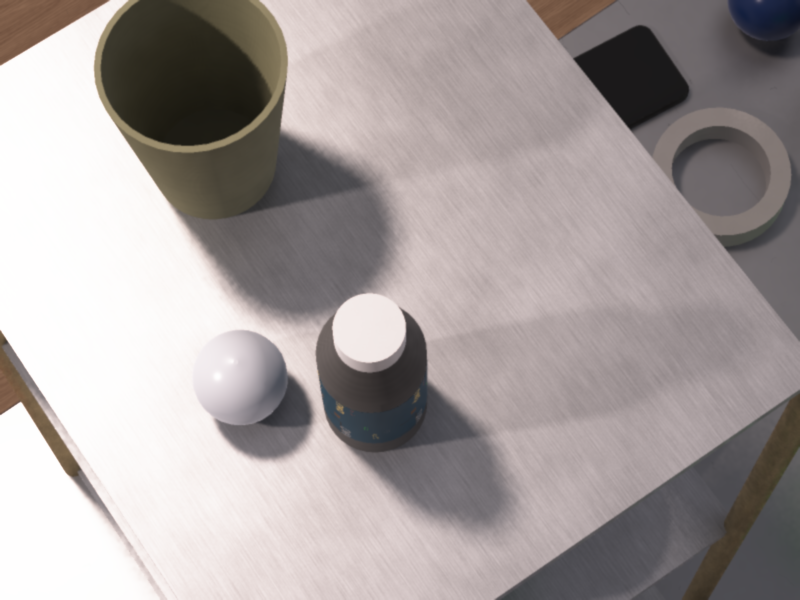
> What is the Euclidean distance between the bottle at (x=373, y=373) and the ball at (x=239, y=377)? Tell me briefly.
Just about 77mm.
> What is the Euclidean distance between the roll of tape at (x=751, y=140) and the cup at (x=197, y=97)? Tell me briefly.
Just about 723mm.
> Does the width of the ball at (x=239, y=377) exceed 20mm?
yes
